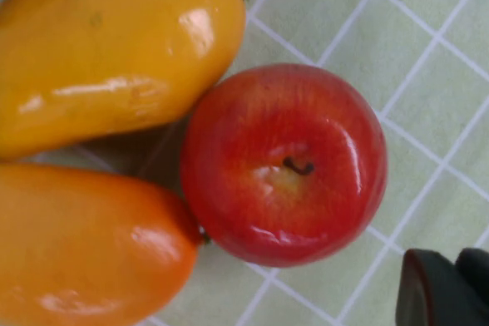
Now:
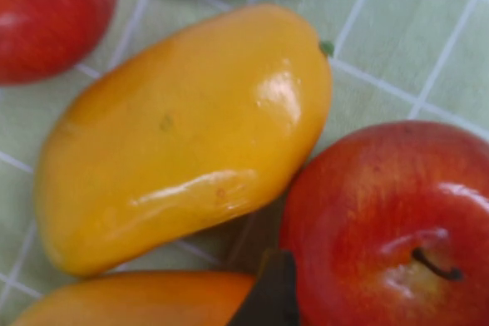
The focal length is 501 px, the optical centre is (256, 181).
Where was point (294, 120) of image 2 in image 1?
[208, 42]
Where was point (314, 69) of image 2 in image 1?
[231, 8]
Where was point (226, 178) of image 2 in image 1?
[142, 81]
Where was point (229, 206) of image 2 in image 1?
[142, 110]
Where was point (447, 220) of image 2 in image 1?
[312, 134]
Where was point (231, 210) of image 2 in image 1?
[143, 115]
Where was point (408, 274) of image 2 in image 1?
[278, 175]
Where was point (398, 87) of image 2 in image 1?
[302, 51]
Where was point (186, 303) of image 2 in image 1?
[90, 189]
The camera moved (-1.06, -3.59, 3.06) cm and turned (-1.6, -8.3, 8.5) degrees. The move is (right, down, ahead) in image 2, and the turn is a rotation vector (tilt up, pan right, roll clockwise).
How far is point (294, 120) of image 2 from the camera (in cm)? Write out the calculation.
Match in image 1: (208, 42)
Lens distortion: small
With the camera's turn undone = (208, 42) rotated by (1.6, 8.3, -8.5) degrees = (259, 31)
Parallax in y = 31 - 120 = -89 px
Pixels from centre = 31 - 181 = -150 px
Depth = (focal length * move down - pixels from centre * move ahead) / parallax = (501 * (-3.59) - (-150) * 3.06) / (-89) = (-1798.59 - (-459)) / (-89) = -1339.59 / (-89) = 15.1 cm
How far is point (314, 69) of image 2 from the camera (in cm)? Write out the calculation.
Match in image 1: (231, 8)
Lens distortion: small
With the camera's turn undone = (231, 8) rotated by (1.6, 8.3, -8.5) degrees = (277, -7)
Parallax in y = -7 - 69 = -76 px
Pixels from centre = -7 - 181 = -188 px
Depth = (focal length * move down - pixels from centre * move ahead) / parallax = (501 * (-3.59) - (-188) * 3.06) / (-76) = (-1798.59 - (-575.28)) / (-76) = -1223.31 / (-76) = 16.1 cm
